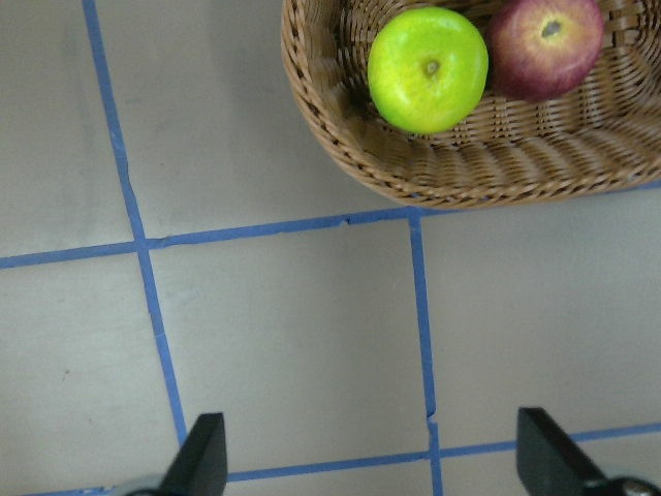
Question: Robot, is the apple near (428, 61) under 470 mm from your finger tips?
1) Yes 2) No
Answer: 1)

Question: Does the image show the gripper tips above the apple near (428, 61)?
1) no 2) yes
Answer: 1)

